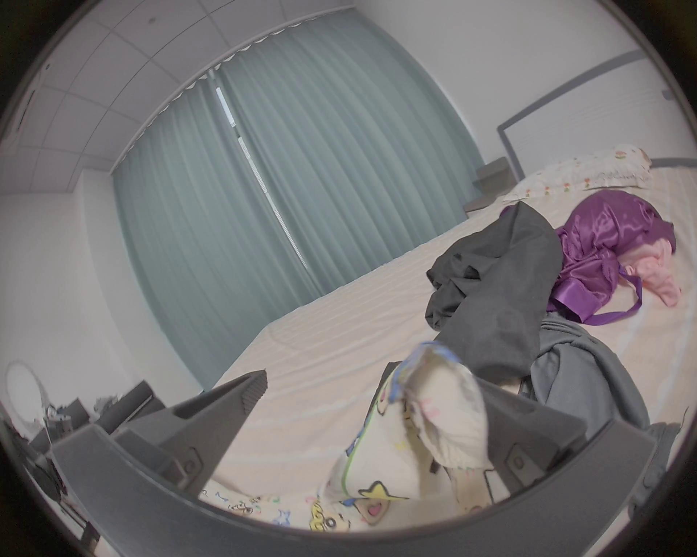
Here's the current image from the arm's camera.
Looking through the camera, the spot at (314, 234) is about 1.26 m away.
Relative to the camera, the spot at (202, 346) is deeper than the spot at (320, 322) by 0.83 m.
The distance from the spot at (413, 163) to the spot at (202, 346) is 2.43 m.
